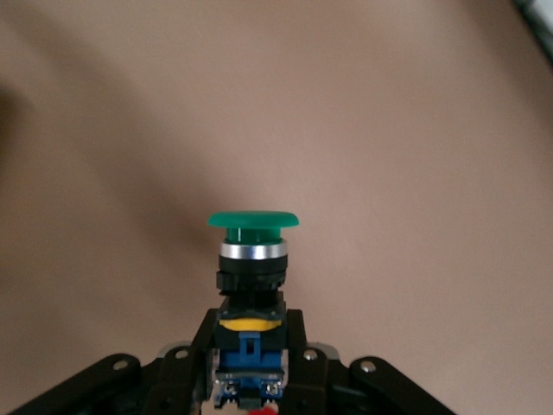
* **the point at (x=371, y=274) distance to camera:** 35.1 cm
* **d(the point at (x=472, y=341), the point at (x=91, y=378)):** 38.8 cm
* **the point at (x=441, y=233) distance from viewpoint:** 35.4 cm
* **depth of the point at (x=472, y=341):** 36.4 cm
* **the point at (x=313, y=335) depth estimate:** 35.0 cm
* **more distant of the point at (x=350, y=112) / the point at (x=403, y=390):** The point at (x=350, y=112)
